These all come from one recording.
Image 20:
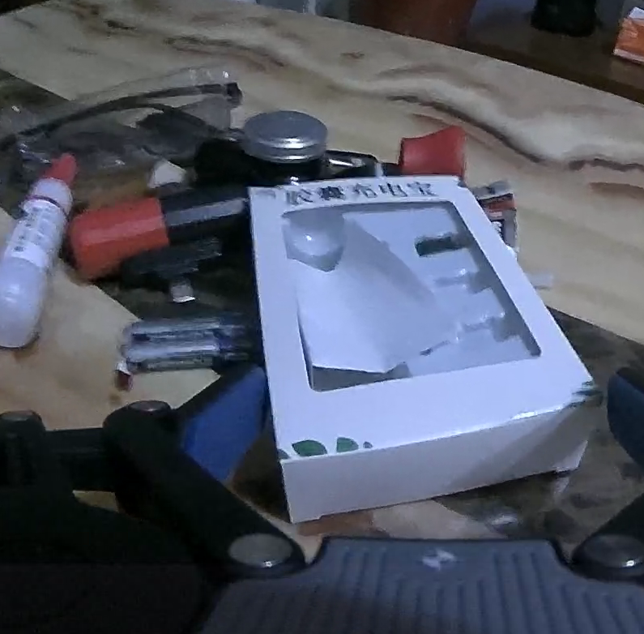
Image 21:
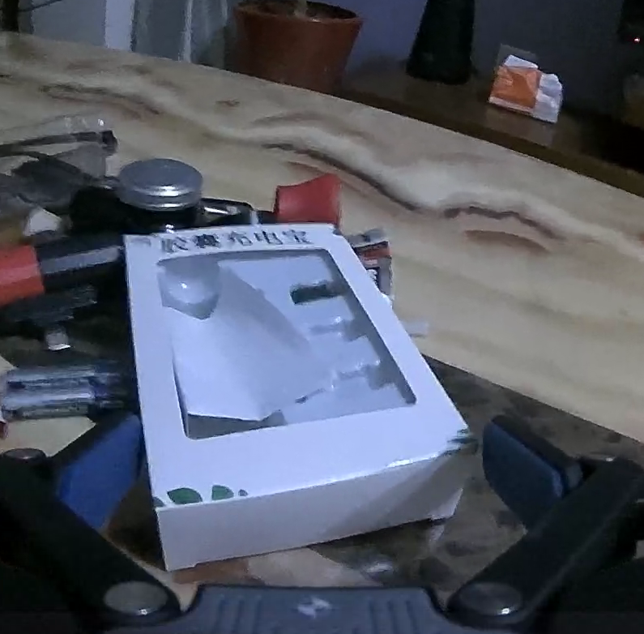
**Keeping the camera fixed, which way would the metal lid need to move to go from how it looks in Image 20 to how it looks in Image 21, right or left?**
left

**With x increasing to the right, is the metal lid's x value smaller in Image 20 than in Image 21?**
no

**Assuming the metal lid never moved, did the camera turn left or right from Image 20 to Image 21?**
right

